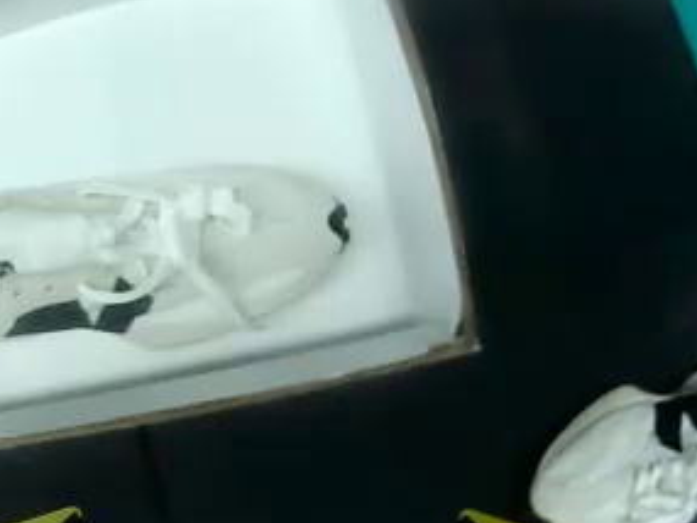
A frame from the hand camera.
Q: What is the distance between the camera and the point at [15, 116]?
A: From the viewpoint of this photo, the point at [15, 116] is 30.6 cm away.
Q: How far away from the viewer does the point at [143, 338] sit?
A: Seen from the camera, the point at [143, 338] lies at a depth of 28.4 cm.
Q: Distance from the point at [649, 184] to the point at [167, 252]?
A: The point at [649, 184] lies at a distance from the point at [167, 252] of about 40.9 cm.
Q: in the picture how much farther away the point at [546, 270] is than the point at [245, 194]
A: The depth gap between the point at [245, 194] and the farther point at [546, 270] is 11.9 cm.
